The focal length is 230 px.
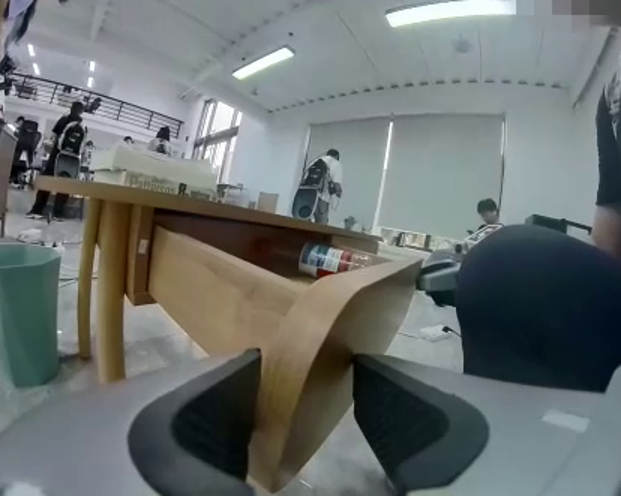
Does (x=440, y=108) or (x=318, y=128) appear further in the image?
(x=318, y=128)

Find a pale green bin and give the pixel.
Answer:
(14, 312)

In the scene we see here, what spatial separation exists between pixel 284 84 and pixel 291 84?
0.493 ft

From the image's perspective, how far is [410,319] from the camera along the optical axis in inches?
50.72

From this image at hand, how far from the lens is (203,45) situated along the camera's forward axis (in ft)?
8.44

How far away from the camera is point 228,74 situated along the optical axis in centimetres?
333.2

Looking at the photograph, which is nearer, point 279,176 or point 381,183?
point 381,183

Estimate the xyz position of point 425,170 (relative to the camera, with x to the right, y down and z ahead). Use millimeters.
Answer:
(1784, -1209, 3191)

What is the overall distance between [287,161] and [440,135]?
9.785 feet

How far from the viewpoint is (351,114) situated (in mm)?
3755

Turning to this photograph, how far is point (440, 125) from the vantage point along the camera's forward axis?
301.4cm

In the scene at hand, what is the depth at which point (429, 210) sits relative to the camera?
3166mm

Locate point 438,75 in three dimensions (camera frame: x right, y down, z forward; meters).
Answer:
(1.867, -2.498, 2.537)

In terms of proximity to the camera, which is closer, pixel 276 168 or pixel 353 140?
pixel 353 140

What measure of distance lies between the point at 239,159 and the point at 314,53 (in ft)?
11.49

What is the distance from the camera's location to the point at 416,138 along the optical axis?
3.25 meters

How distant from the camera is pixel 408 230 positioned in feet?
11.00

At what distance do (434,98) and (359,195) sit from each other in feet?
6.64
